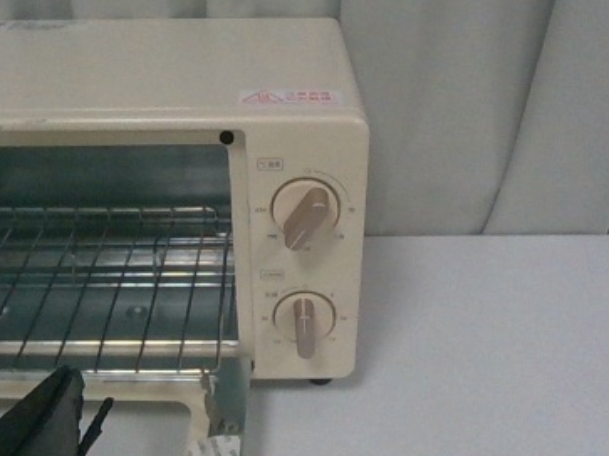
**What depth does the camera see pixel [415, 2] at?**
about 490 millimetres

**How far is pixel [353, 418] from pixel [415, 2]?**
about 298 millimetres

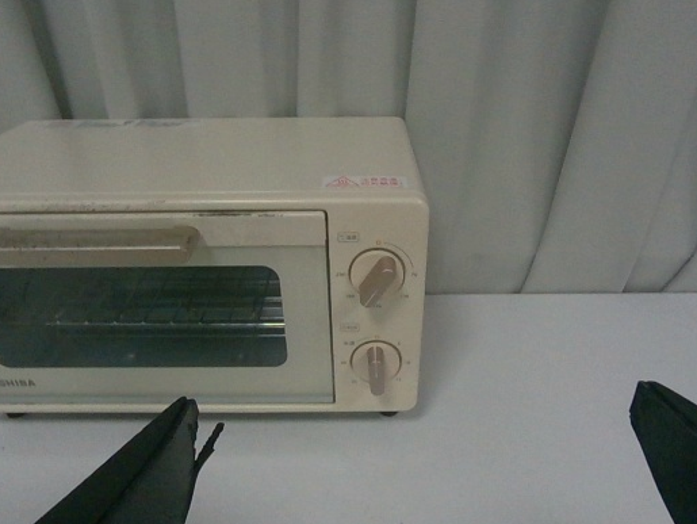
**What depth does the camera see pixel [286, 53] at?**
about 478 millimetres

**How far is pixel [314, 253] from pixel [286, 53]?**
about 223 millimetres

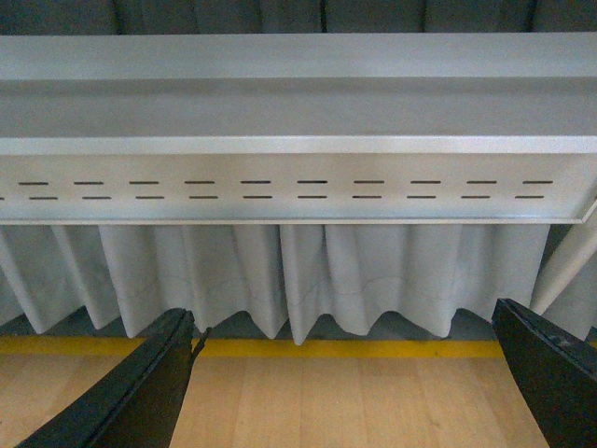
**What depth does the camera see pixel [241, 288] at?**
about 789 millimetres

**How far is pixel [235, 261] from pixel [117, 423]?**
about 725 millimetres

